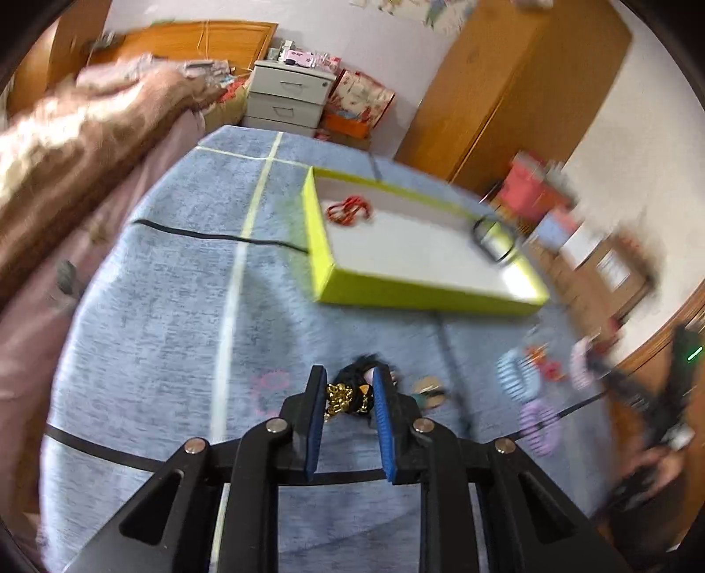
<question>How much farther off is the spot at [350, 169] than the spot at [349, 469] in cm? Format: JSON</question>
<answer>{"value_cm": 23.3}</answer>
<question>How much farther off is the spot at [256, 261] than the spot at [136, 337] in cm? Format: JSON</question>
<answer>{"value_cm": 6.7}</answer>
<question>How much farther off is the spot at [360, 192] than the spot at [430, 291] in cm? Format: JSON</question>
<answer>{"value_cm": 8.6}</answer>
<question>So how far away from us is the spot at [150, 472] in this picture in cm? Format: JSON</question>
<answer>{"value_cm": 8.1}</answer>
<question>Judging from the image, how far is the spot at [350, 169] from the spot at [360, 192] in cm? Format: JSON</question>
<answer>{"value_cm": 10.3}</answer>
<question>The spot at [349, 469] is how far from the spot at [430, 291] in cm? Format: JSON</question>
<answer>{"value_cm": 13.3}</answer>
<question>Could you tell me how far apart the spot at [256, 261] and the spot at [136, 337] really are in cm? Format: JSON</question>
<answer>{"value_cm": 9.9}</answer>
